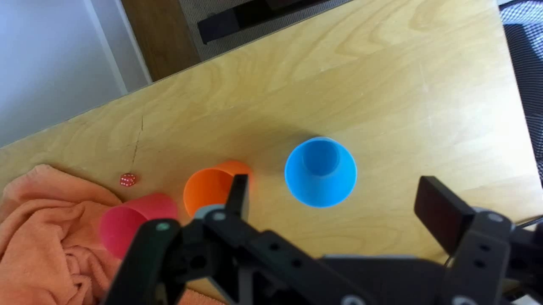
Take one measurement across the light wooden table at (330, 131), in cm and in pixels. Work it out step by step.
Real size ~ 66.2 cm
Edge pixels: (40, 131), (527, 131)
Apparent size = 527 - 40 = 487 px
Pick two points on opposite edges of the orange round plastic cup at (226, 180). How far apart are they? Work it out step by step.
Real size ~ 9.6 cm
Edge pixels: (182, 199), (251, 170)
Apparent size = sqrt((251 - 182)**2 + (199 - 170)**2) = 75 px
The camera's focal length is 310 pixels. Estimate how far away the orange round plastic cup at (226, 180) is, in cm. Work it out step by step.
Distance = focal length * real size / apparent size = 310 * 9.6 / 75 = 39.7 cm
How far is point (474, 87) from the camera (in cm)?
36.4
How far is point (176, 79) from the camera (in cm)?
42.3
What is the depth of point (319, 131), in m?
0.406
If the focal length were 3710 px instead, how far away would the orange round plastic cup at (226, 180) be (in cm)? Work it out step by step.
Distance = focal length * real size / apparent size = 3710 * 9.6 / 75 = 474.9 cm
